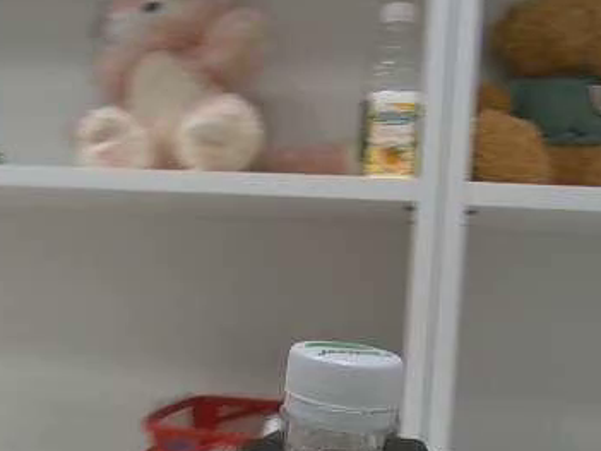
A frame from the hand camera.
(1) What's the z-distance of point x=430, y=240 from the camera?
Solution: approximately 0.524 m
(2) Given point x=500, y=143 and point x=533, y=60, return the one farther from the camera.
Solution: point x=533, y=60
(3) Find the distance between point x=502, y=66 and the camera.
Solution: approximately 0.735 m
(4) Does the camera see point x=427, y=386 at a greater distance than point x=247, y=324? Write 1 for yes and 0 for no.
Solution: 0
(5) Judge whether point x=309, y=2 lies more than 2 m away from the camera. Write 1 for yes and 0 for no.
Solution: 0
